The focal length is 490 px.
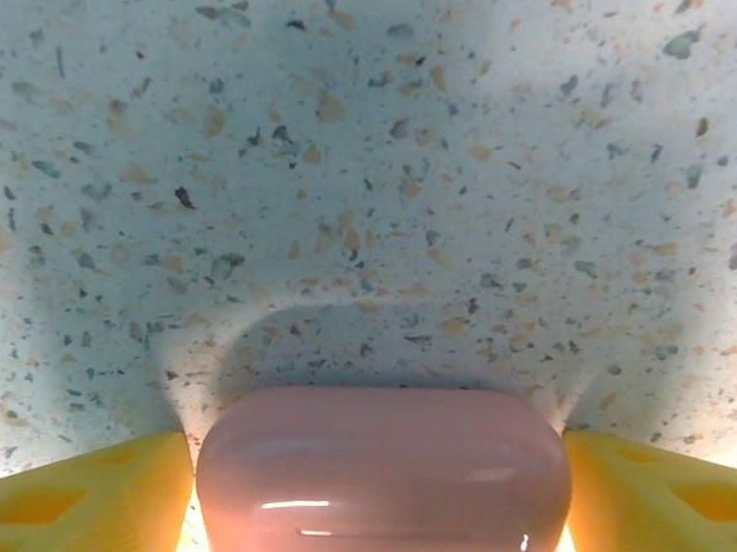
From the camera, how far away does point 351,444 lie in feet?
0.247

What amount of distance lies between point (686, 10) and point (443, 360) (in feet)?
0.196

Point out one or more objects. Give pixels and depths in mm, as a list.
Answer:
- coral charging case (383, 476): 75 mm

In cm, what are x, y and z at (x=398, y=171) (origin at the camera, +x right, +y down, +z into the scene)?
(0.4, -1.5, 7.1)

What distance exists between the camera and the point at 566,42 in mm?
63

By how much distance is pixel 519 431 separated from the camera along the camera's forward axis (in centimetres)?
7.7

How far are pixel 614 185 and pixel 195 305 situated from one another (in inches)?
2.65

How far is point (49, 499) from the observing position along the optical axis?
0.234 ft

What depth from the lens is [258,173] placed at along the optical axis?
0.232 ft

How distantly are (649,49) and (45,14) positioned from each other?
7.9 centimetres

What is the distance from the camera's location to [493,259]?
76mm

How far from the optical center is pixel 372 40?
64 mm

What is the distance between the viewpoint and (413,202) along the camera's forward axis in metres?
0.072

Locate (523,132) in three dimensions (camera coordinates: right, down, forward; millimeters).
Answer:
(22, -20, 68)
